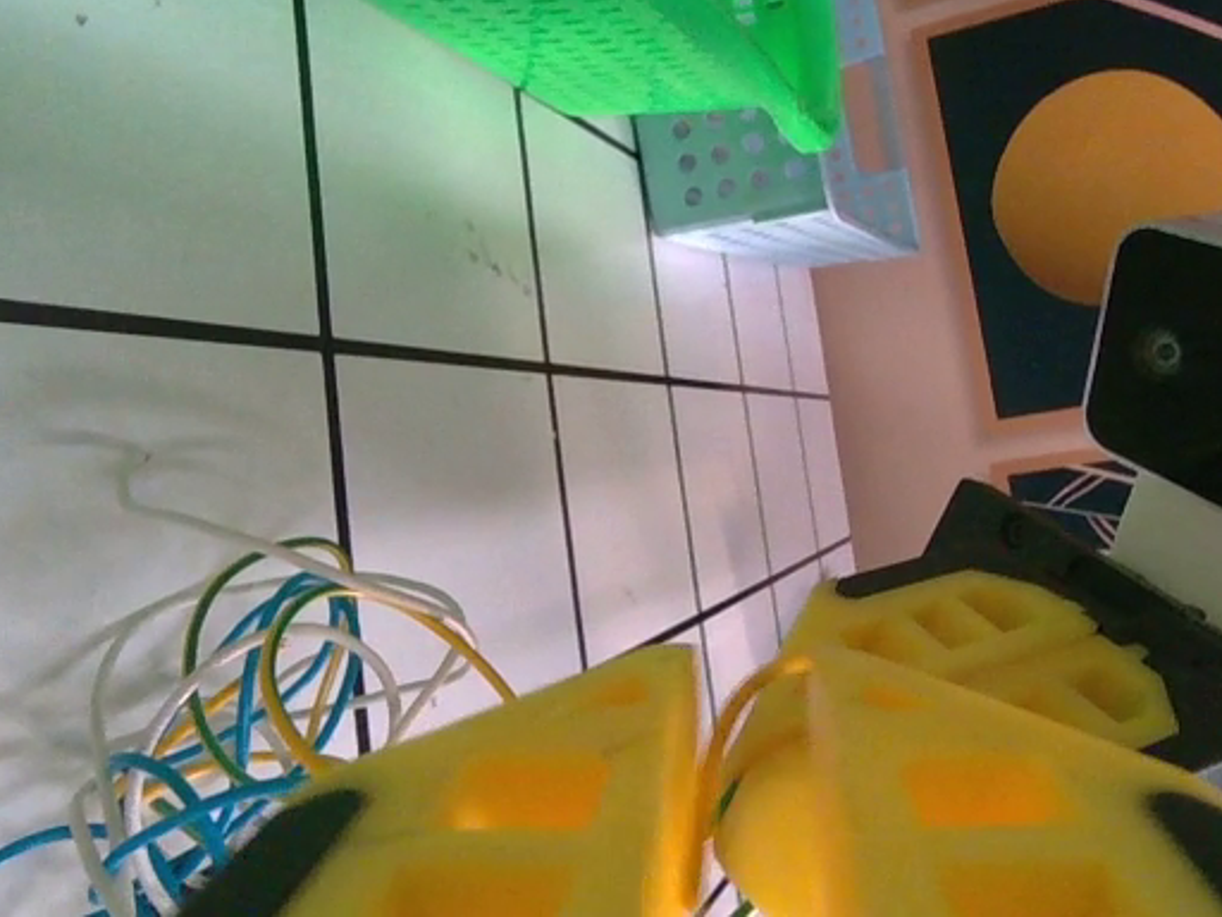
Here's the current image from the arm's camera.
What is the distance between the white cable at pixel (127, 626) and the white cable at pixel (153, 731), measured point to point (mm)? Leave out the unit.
18
